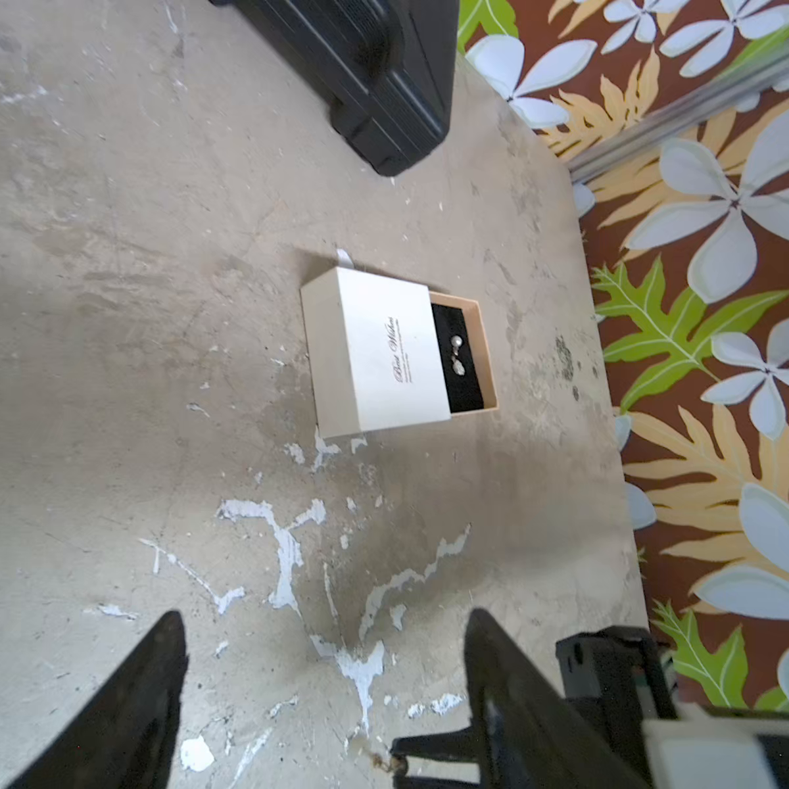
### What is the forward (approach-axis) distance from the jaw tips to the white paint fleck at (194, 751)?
~43 millimeters.

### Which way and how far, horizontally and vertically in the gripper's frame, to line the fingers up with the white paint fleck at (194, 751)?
Left by 60 millimeters, down by 132 millimeters.

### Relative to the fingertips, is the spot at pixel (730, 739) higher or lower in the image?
Lower.

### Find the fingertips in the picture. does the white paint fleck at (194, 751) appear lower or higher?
Lower.

